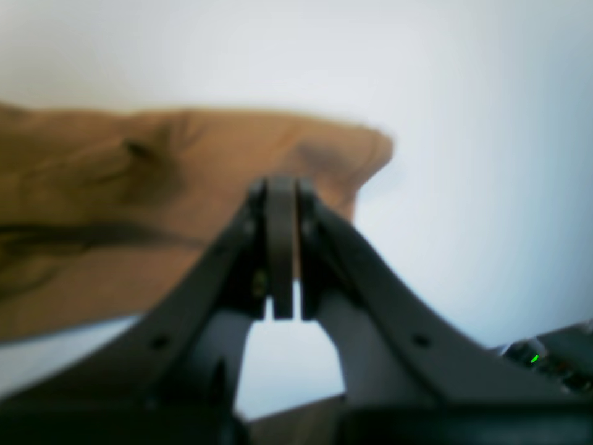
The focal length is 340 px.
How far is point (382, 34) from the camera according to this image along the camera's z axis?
0.263 meters

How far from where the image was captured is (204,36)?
21.2cm

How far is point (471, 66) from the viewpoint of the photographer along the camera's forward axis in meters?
0.304

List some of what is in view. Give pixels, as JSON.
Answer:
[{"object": "T-shirt", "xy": [16, 185]}]

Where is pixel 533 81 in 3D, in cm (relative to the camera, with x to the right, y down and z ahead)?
(23.8, -14.2, 34.3)

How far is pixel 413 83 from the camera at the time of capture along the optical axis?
11.05 inches

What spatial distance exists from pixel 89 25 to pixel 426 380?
233 mm

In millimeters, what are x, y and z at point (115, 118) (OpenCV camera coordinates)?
(-108, -61, 198)

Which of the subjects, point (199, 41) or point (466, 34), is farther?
point (466, 34)

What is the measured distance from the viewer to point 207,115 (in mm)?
221

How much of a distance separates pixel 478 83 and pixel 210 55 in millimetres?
241

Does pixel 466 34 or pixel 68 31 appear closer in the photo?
pixel 68 31

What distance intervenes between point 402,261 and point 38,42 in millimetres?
294

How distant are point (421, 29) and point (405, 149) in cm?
9.7

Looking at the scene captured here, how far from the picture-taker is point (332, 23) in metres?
0.246

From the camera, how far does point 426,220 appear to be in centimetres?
30.7

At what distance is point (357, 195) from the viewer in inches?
10.74
